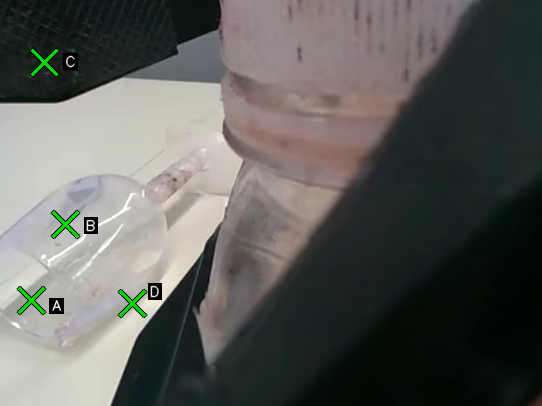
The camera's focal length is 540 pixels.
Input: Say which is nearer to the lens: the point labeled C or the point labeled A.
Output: point labeled C
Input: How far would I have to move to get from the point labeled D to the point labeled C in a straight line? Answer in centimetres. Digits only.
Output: 24.3
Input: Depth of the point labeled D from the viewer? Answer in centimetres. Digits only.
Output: 30.2
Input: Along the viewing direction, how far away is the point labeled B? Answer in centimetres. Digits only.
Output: 30.4
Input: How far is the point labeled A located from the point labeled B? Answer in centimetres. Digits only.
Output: 4.8
